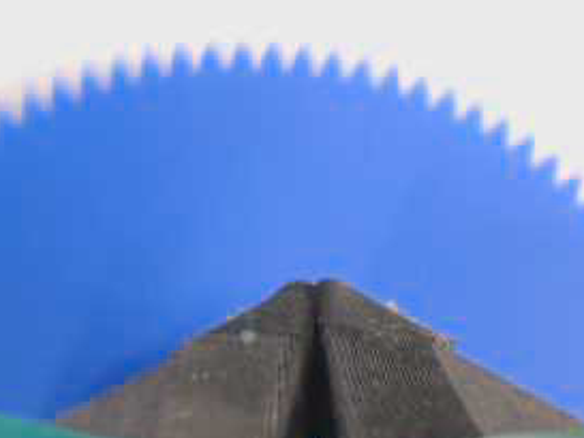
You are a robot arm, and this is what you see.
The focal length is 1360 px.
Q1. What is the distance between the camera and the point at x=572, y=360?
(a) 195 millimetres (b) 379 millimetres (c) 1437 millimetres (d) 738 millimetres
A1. a

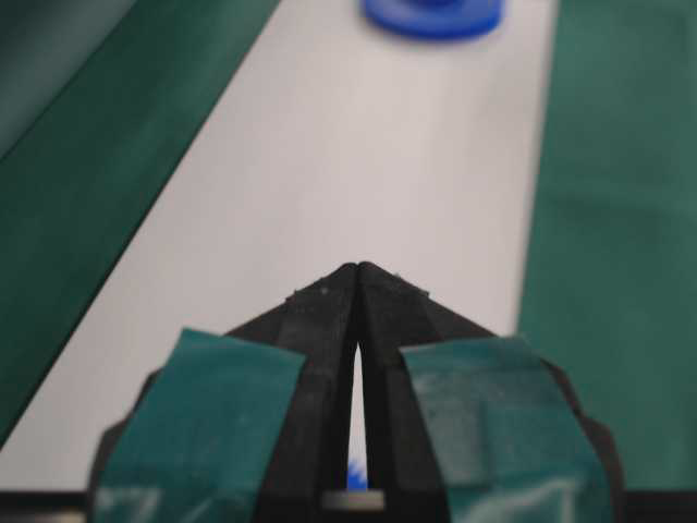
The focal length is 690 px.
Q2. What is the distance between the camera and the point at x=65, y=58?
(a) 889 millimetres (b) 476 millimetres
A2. b

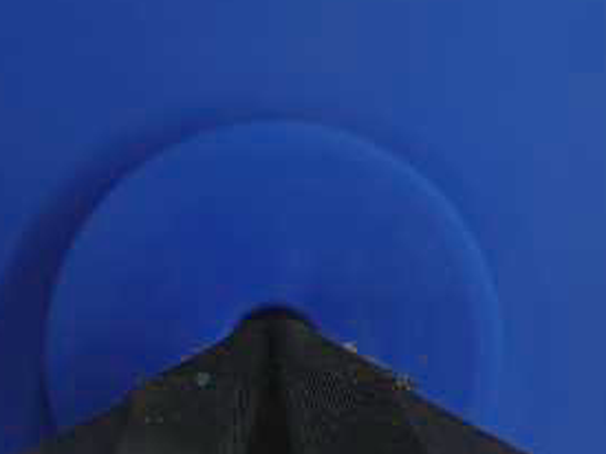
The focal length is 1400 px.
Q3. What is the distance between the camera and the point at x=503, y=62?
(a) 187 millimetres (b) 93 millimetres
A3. a

